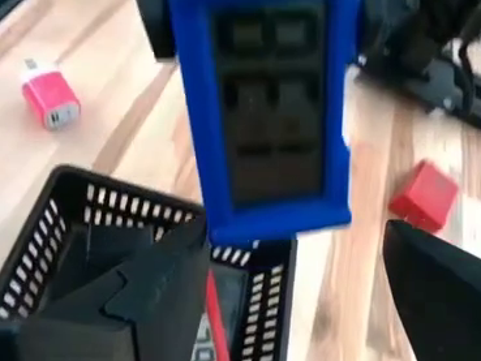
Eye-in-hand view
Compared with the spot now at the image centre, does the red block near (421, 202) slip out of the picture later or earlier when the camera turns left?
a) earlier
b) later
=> a) earlier
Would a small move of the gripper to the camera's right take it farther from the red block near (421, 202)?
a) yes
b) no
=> b) no
